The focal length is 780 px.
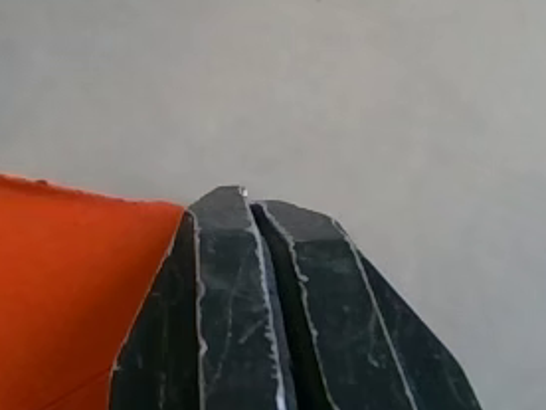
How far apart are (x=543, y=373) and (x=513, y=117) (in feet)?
0.124

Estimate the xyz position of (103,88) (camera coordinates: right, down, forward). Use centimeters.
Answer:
(-2.6, -1.8, 11.5)

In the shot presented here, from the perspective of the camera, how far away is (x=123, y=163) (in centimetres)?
10.9

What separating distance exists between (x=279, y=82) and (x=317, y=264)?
0.159ft

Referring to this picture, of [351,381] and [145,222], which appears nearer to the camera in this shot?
[351,381]

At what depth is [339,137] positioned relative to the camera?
11.5cm

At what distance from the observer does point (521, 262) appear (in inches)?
4.21

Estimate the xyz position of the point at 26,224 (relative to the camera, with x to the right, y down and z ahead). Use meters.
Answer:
(-0.033, 0.003, 0.103)

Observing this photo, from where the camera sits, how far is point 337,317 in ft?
0.232

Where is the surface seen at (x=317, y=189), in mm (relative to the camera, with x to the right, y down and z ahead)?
(6, -2, 111)

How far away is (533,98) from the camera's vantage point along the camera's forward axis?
0.120 metres

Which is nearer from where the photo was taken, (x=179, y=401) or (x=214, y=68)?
(x=179, y=401)

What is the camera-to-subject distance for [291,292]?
7.4cm

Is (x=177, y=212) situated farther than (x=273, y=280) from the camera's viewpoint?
Yes

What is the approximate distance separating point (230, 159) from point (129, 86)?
2.0 centimetres

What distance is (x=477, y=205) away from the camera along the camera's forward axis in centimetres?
11.0

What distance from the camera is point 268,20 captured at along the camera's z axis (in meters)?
0.124

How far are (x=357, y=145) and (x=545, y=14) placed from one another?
4.3 centimetres

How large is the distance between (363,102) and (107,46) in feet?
0.133

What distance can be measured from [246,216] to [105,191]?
25 millimetres

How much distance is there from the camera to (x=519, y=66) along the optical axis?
12.3 cm
